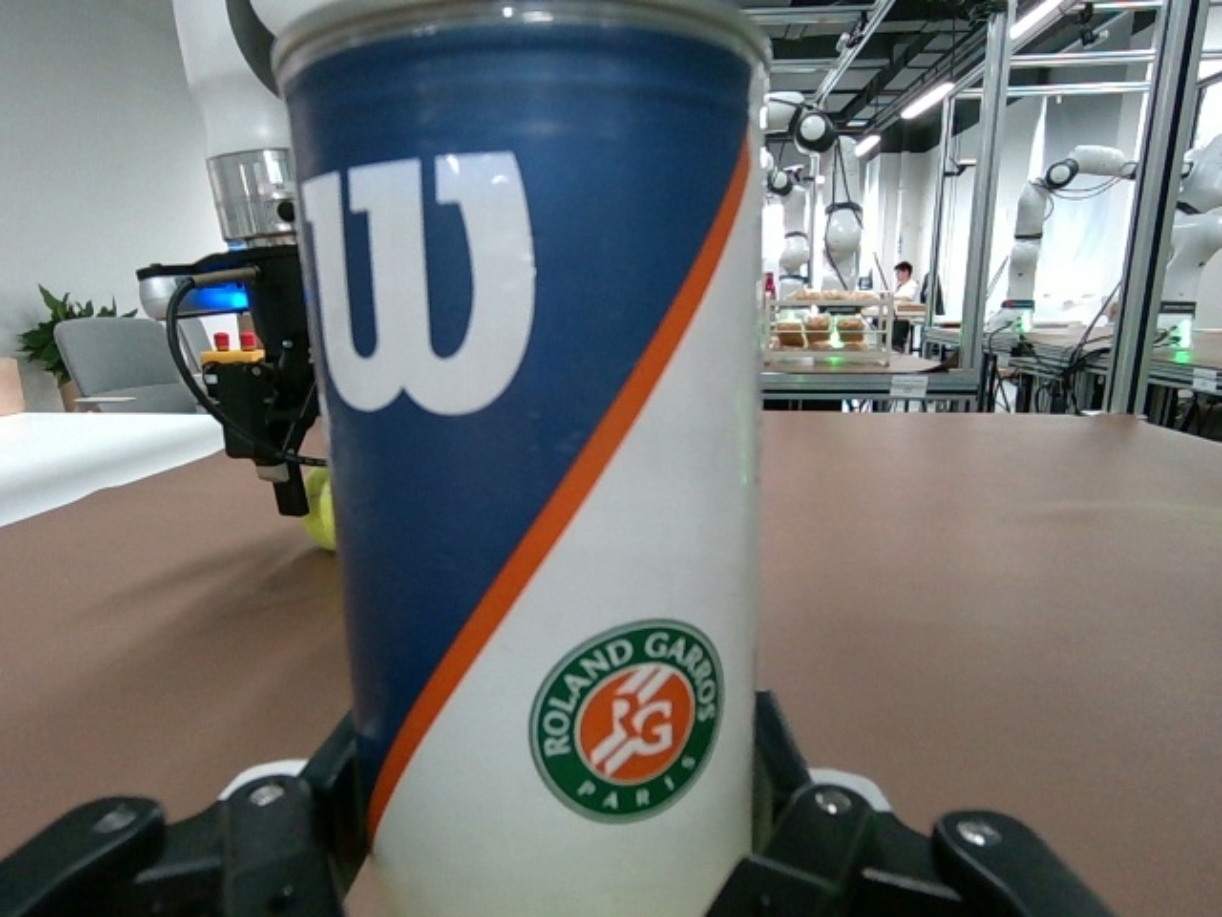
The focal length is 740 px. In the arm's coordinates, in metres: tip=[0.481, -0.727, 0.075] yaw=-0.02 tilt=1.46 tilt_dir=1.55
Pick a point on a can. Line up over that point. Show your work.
Can: pixel (527, 180)
Where the gripper would land: below the image
Offset right in the image: about 0.001 m
Offset up in the image: about -0.053 m, after correcting for the viewing angle (in raw pixels, the point is above the landing spot)
Image right, in the arm's axes = (cos(yaw), sin(yaw)) = (cos(-0.02), sin(-0.02)) = (1.000, -0.020)
Image up, in the arm's axes = (-sin(yaw), cos(yaw)) = (0.020, 1.000)
Move = offset right * image right + offset up * image up = 0.001 * (1.000, -0.020) + (-0.053) * (0.020, 1.000) = (0.000, -0.053) m
New position = tip + move = (0.481, -0.727) + (0.000, -0.053) = (0.481, -0.780) m
Distance to move = sqrt(0.000^2 + (-0.053)^2) = 0.053 m
Lined up before the move (within 0.02 m)? 0.053 >= 0.02, so no
